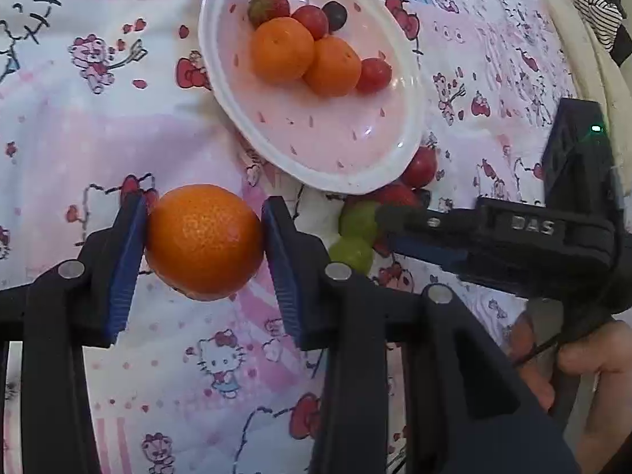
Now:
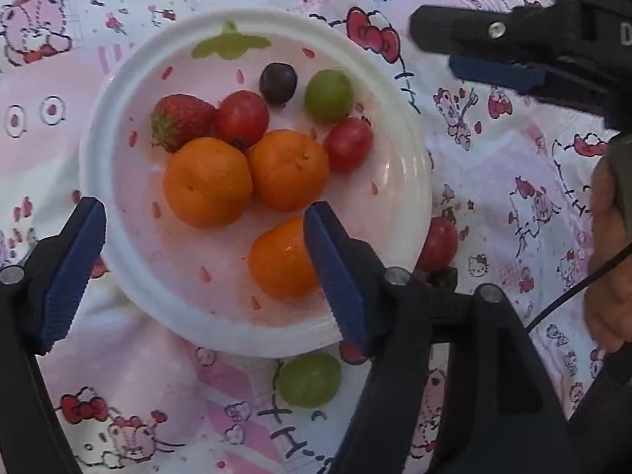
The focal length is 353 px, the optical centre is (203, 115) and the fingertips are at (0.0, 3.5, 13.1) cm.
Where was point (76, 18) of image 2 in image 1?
out of view
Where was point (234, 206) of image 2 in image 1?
[298, 69]
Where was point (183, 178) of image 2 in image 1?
[273, 34]
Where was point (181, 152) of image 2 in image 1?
[268, 23]
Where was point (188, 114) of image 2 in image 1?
[280, 2]
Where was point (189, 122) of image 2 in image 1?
[281, 7]
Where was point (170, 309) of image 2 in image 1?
[242, 120]
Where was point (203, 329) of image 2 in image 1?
[261, 144]
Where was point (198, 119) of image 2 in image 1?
[286, 8]
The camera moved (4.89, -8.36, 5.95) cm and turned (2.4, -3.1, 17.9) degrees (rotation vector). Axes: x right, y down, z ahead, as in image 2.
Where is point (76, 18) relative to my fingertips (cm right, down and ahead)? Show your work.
In image 1: out of view, so can't triangulate
Depth ≈ 20.4 cm
Right of the camera ≈ -7.9 cm
Down from the camera ≈ -6.0 cm
Offset = (right, down, depth) − fingertips = (-7.9, -6.0, 20.4) − (0.0, 3.5, 13.1) = (-7.9, -9.5, 7.3) cm
Would closing now pinch that exact spot? no
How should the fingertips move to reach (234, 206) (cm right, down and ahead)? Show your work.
In image 1: (298, 69)
Lens distortion: small
Without the rotation = (298, 69) rotated by (-2.4, 3.1, -17.9) degrees = (301, 53)
Disparity in y = 53 − 206 = -153 px
Pixels from centre = 53 − 115 = -62 px
Depth = (focal length × move down − pixels from centre × move ahead) ÷ disparity = (353 × (-8.36) − (-62) × 5.95) ÷ (-153) = (-2951.08 − (-368.9)) ÷ (-153) = -2582.18 ÷ (-153) = 16.9 cm
Right of the camera = (x − centre x) × depth ÷ focal length = (234 − 203) × 16.9 ÷ 353 = 1.5 cm
Down from the camera = (y − centre y) × depth ÷ focal length = (206 − 115) × 16.9 ÷ 353 = 4.4 cm
Offset = (right, down, depth) − fingertips = (1.5, 4.4, 16.9) − (0.0, 3.5, 13.1) = (1.5, 0.9, 3.8) cm
Would closing now pinch that exact spot? no
